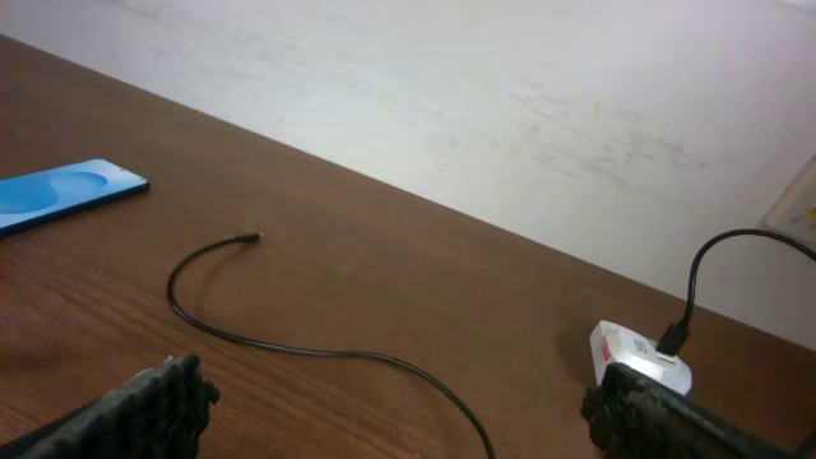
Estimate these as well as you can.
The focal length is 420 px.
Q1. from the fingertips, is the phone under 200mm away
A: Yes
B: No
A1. B

